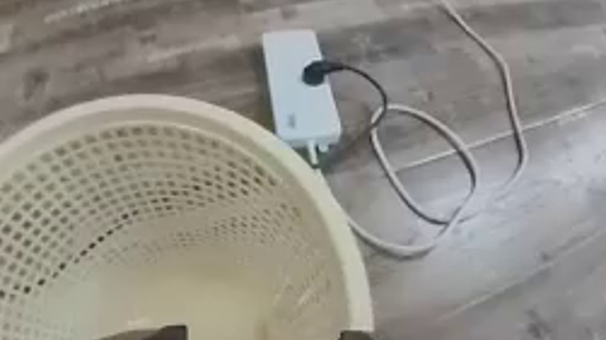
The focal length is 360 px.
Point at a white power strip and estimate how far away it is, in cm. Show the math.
Location: (295, 85)
Opposite edges: (269, 104), (330, 89)
Apparent size = √((330 − 269)² + (104 − 89)²) = 63 px
Physical size ≈ 9.6 cm
Depth = focal length × physical size / apparent size = 360 × 9.6 / 63 = 54.9 cm
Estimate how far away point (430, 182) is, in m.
0.484
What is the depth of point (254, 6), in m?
0.695
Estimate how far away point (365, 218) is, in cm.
46.0
